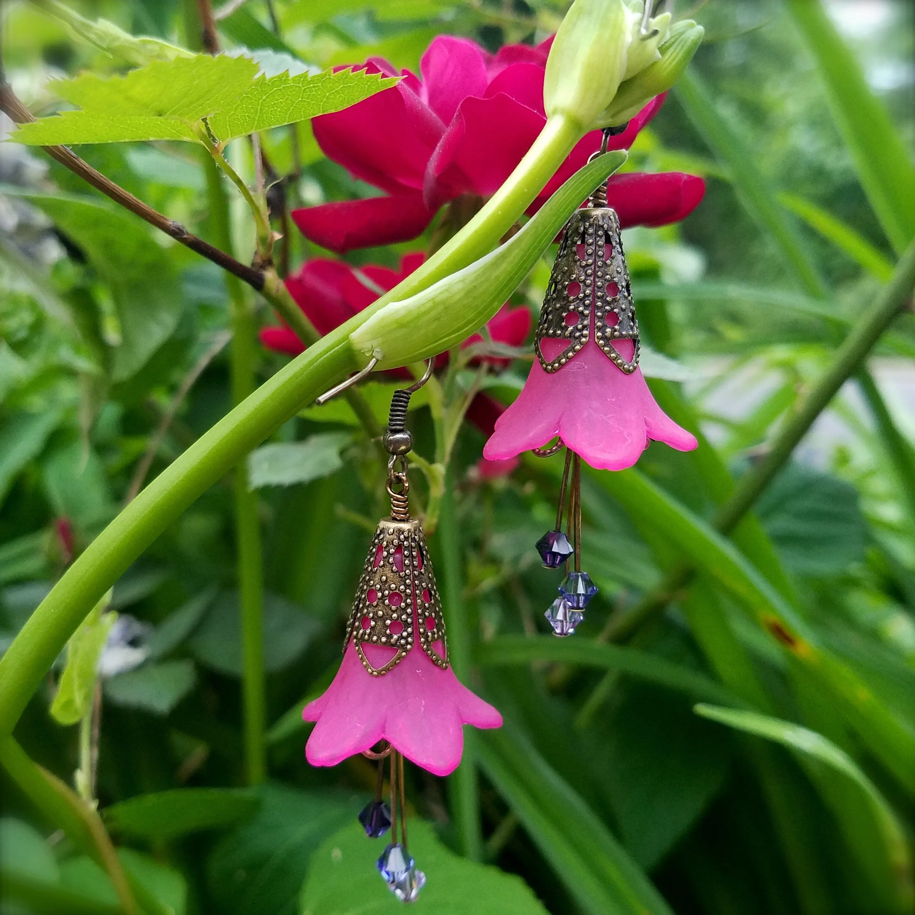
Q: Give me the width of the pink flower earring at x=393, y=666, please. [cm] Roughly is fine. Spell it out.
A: Two centimetres
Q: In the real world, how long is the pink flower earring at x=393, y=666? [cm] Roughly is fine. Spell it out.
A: Seven centimetres
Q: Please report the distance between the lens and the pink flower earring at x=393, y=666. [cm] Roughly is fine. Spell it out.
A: Fourteen centimetres
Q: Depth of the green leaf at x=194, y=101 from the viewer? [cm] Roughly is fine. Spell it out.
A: Thirteen centimetres
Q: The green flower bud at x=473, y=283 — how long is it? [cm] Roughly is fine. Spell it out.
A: Four centimetres
